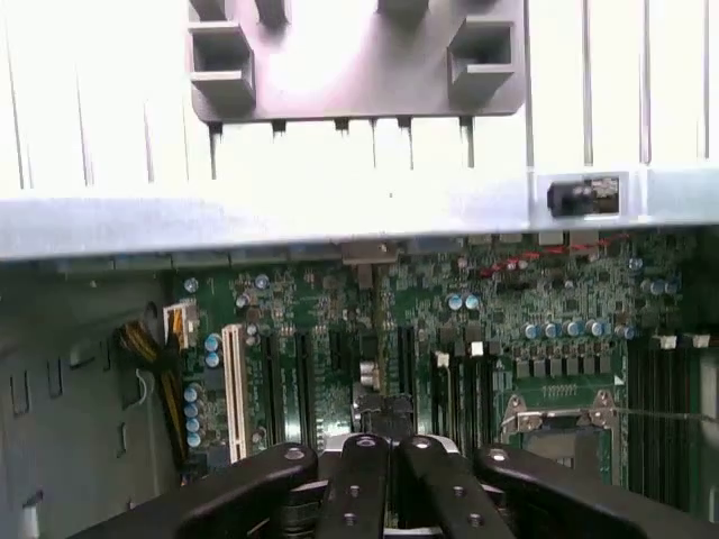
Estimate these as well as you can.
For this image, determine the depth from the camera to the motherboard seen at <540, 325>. 27.2 cm.
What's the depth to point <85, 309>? 18.3 cm.
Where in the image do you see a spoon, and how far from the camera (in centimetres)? Not found.
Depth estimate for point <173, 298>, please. 26.4 cm.
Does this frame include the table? No.
